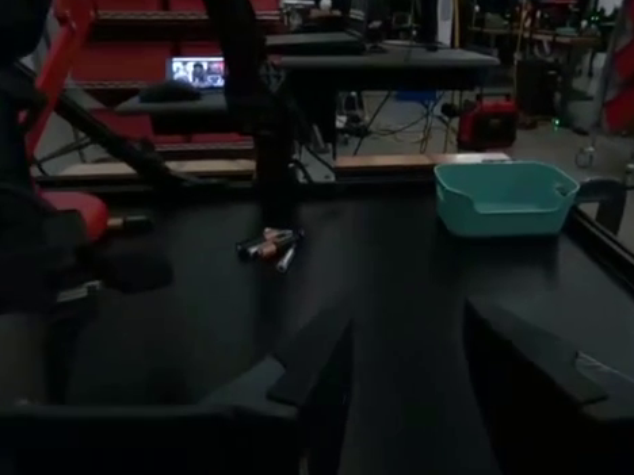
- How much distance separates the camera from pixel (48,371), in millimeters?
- 335 mm.
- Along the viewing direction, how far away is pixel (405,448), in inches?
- 10.2 in.
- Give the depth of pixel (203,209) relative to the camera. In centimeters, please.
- 59.1 cm.
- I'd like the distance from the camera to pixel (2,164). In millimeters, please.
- 262 mm.
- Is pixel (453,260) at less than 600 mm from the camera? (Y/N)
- Y.
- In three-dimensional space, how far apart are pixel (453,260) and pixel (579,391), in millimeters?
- 409 mm.
